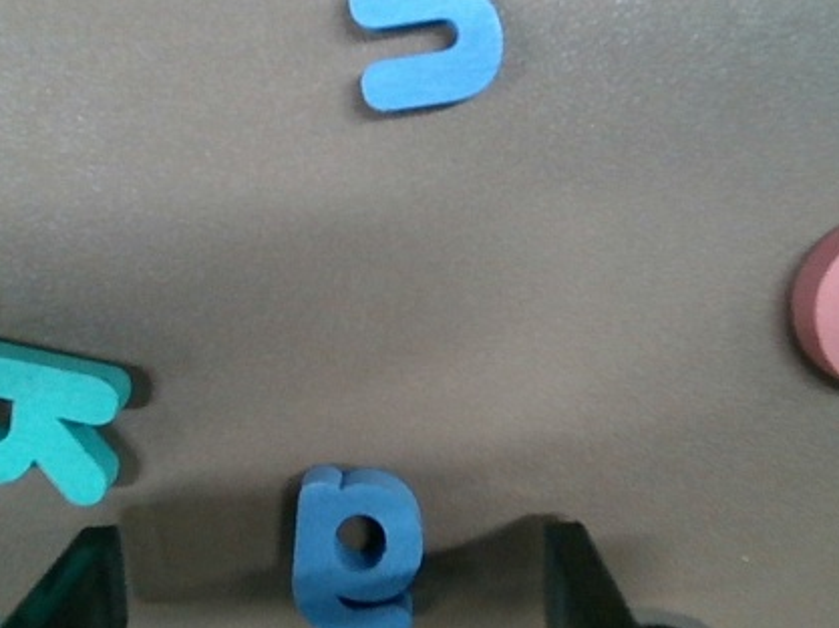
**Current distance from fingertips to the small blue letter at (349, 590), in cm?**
1.7 centimetres

